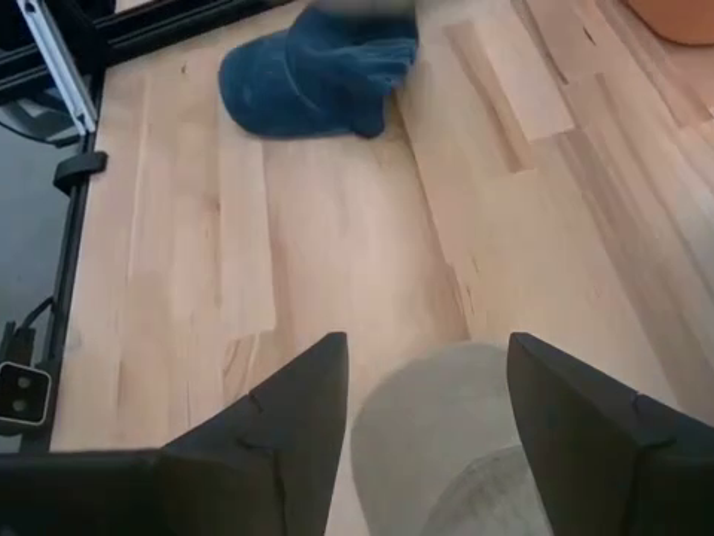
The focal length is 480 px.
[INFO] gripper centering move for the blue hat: Left: 8.1 centimetres / up: 6.5 centimetres
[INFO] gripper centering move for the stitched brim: Left: 12.5 centimetres / up: 4.3 centimetres
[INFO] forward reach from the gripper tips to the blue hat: 36.6 centimetres
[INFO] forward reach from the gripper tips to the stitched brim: 38.0 centimetres
